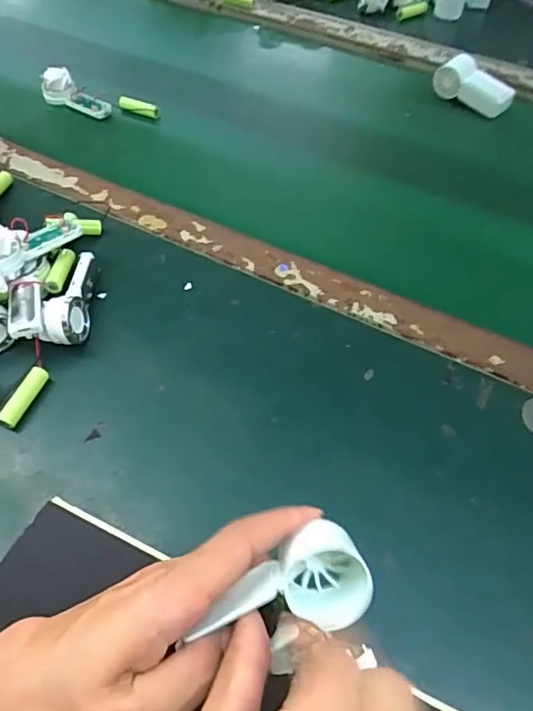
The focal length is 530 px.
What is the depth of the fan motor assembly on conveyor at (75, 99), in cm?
66.1
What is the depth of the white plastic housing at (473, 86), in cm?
64.5
